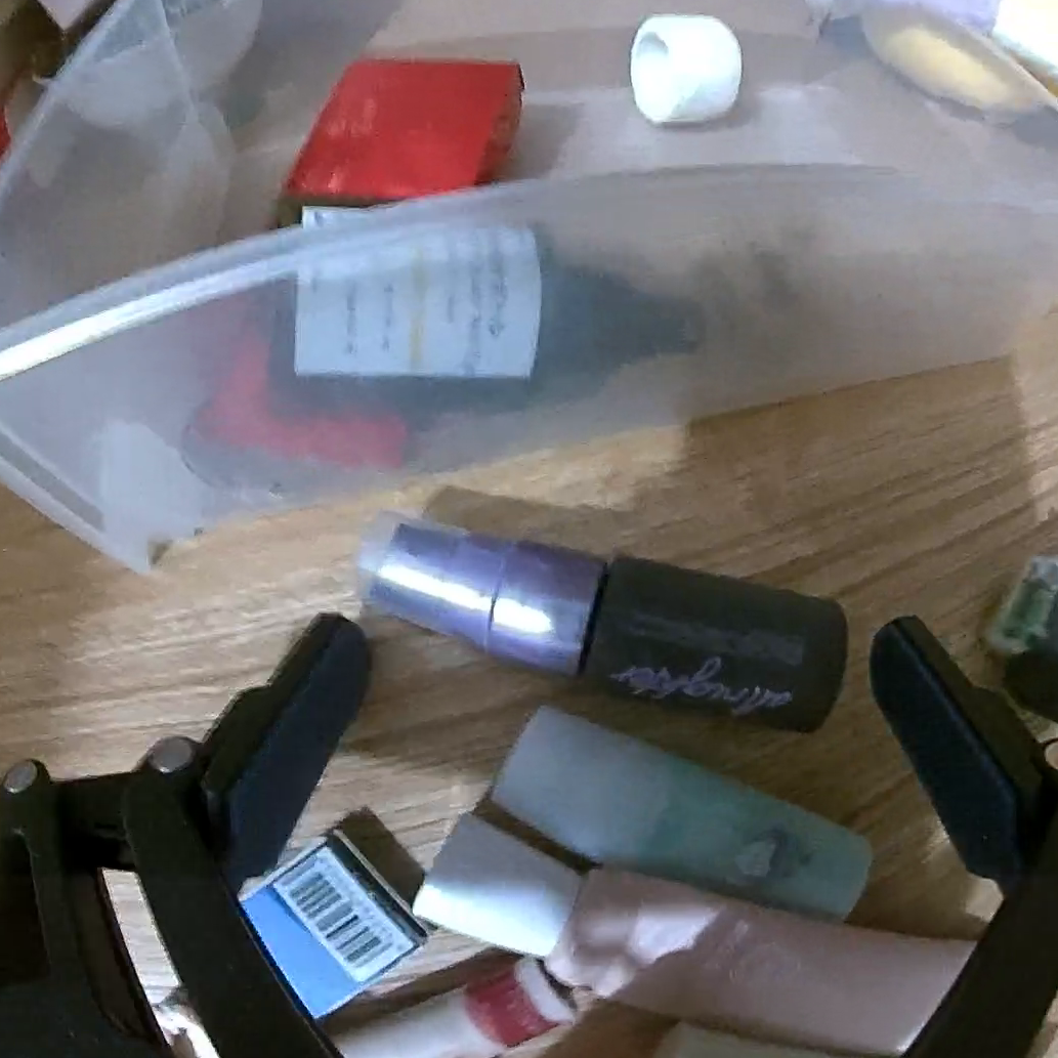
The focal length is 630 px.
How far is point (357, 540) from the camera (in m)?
0.126
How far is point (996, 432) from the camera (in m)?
0.162
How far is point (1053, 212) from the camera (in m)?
0.102
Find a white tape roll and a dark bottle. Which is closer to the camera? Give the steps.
White tape roll: at (686, 60), depth ≈ 17.5 cm
Dark bottle: at (681, 638), depth ≈ 10.0 cm
Depths: 10.0 < 17.5
Closer: dark bottle
